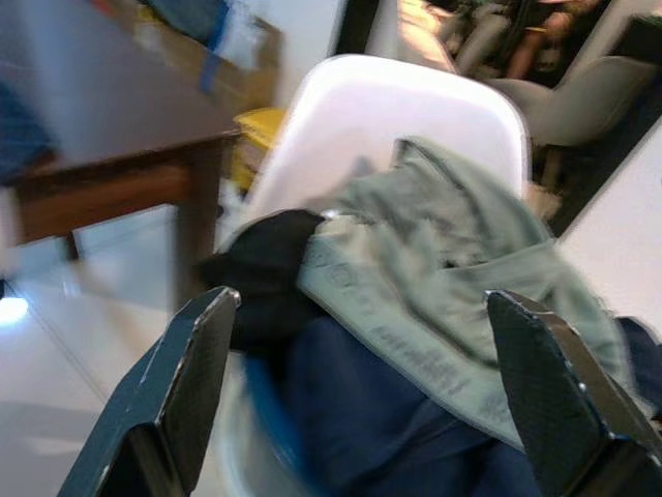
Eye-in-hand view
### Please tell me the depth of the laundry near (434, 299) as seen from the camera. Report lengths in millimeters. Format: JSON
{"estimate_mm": 279}

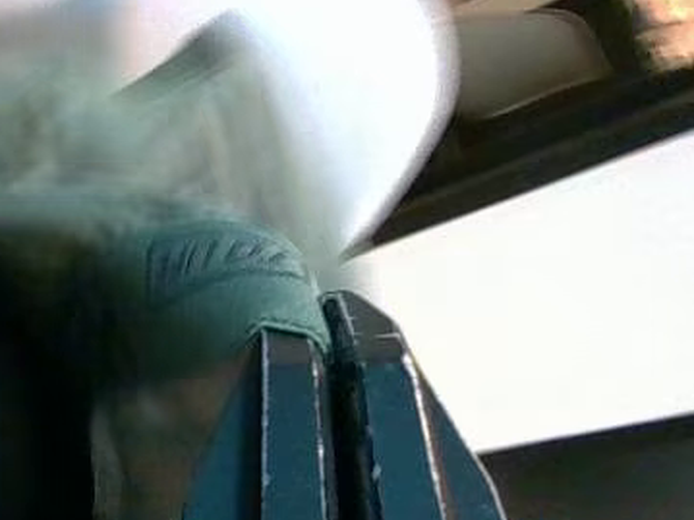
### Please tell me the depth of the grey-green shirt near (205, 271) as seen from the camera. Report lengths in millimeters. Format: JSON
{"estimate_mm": 128}

